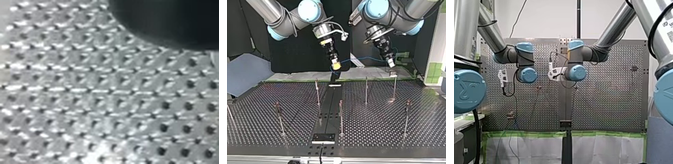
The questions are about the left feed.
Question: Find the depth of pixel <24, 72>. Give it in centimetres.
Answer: Estimated at 48.5 cm.

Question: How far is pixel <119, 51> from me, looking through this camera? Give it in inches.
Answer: It's about 18.3 in away.

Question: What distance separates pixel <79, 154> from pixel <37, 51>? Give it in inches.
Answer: About 4.2 in.

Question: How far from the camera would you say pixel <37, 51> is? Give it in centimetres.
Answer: The depth is 48.9 cm.

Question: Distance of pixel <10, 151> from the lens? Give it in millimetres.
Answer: Its depth is about 465 mm.

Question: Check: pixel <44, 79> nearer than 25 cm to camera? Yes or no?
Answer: No.

